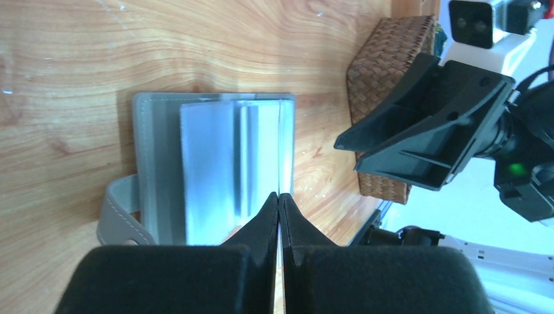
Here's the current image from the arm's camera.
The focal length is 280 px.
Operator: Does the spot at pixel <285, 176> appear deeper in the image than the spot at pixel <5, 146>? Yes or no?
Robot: yes
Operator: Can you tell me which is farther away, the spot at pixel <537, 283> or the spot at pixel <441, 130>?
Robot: the spot at pixel <537, 283>
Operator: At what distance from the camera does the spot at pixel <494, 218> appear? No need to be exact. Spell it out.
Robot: seventy-five centimetres
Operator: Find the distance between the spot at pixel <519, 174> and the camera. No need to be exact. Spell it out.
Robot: twenty-eight centimetres
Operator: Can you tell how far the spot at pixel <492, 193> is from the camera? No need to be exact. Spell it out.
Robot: seventy-four centimetres
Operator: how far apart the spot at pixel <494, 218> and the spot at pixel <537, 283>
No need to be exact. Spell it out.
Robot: thirty-eight centimetres
